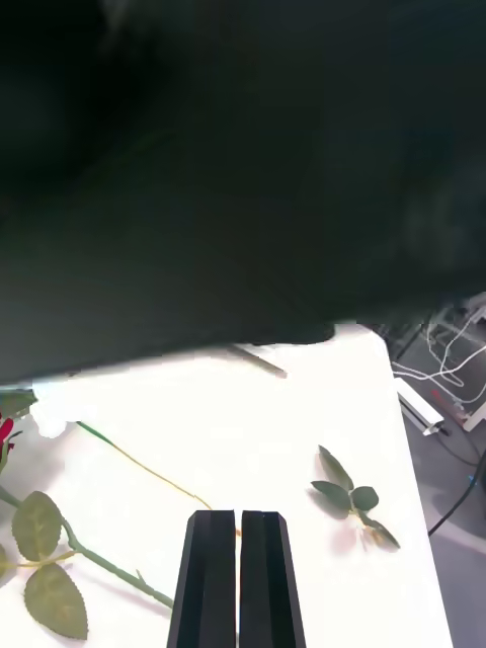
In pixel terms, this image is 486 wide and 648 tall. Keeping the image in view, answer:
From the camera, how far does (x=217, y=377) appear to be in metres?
0.59

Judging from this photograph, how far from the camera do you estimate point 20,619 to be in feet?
0.87

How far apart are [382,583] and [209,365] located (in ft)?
1.14

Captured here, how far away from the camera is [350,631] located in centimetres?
35.8

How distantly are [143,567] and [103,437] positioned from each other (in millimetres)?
133

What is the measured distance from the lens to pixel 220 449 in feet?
1.55

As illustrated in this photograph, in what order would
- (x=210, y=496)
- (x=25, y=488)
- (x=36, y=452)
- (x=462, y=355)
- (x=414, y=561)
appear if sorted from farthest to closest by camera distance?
(x=462, y=355) > (x=414, y=561) > (x=210, y=496) > (x=36, y=452) > (x=25, y=488)

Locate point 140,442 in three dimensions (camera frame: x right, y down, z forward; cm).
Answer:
(-10.9, 12.9, 43.0)

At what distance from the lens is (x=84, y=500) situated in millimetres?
352

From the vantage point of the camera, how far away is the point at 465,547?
1701 mm

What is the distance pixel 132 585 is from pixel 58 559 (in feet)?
0.20

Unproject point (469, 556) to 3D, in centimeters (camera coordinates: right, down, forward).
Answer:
(97.1, 98.8, 166.8)

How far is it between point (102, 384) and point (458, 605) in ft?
5.46

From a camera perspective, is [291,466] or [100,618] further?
[291,466]

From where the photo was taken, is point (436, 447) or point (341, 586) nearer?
point (341, 586)

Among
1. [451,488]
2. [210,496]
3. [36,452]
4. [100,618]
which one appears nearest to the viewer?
[100,618]

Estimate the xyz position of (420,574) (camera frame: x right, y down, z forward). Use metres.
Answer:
(0.205, 0.286, 0.448)

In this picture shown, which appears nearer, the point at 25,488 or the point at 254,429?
the point at 25,488

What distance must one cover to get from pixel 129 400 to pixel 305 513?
0.24m

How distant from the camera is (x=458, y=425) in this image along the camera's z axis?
2.59 m

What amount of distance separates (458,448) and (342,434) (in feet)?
7.14

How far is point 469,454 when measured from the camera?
2.35 metres

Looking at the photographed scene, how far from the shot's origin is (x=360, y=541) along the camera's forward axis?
449mm
